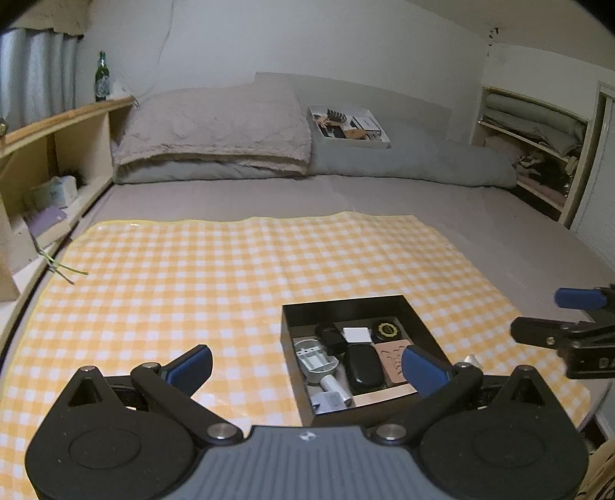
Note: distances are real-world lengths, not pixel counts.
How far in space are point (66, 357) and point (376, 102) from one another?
1.596m

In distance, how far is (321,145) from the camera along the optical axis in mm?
1060

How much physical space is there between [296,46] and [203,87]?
1.615 ft

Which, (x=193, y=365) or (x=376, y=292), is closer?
(x=193, y=365)

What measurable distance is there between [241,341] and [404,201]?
827 millimetres

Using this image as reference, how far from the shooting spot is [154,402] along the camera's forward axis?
0.071 meters

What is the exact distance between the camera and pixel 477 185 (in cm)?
130.4

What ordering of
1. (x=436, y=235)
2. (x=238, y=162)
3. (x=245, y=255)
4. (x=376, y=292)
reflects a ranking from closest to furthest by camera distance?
(x=376, y=292) < (x=245, y=255) < (x=436, y=235) < (x=238, y=162)

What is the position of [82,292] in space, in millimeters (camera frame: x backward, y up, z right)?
(-418, -22, -420)

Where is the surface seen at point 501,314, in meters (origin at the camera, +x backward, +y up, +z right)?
(-0.531, -0.074, 0.434)

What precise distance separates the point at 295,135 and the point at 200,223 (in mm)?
511

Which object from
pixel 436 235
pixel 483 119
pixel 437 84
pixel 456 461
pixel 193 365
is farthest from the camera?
pixel 483 119

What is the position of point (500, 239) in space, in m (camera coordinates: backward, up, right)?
(-0.853, 0.150, 0.697)

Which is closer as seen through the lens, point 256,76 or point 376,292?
point 376,292

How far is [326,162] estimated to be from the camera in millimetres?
1080

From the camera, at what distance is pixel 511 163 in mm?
1334

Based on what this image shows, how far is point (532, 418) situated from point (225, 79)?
1.438 m

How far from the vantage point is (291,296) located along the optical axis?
52.9cm

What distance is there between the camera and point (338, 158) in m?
1.088

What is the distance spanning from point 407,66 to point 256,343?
1597mm

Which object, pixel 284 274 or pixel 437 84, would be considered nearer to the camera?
pixel 284 274

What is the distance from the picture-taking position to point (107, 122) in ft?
2.353

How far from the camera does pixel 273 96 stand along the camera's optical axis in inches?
37.74
